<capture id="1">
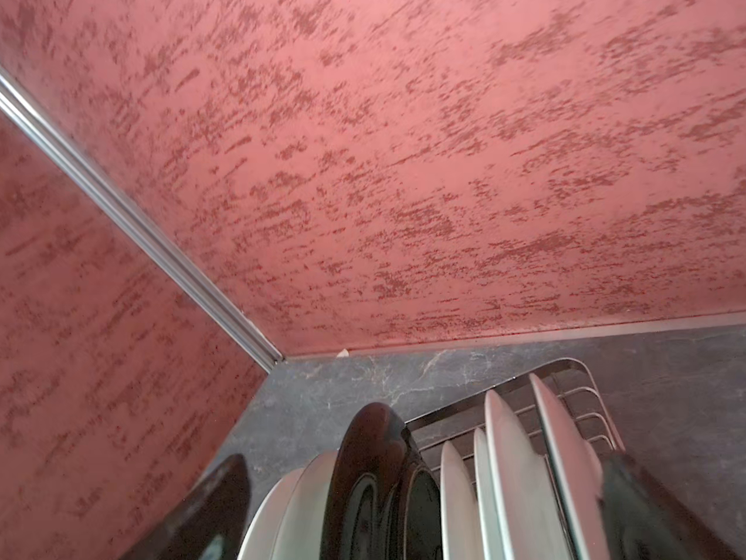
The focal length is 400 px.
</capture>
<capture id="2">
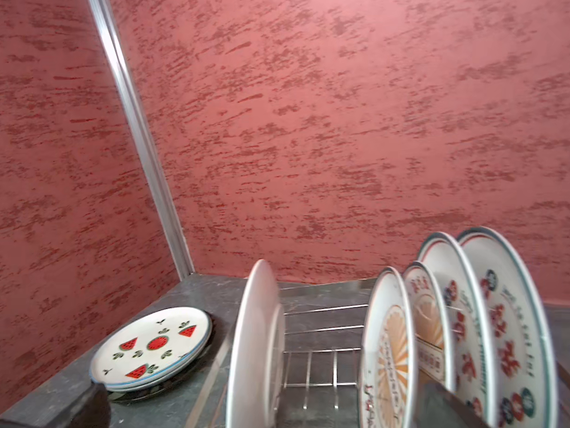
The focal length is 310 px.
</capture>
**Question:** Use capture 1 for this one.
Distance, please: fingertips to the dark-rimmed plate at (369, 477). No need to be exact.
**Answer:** 7 inches

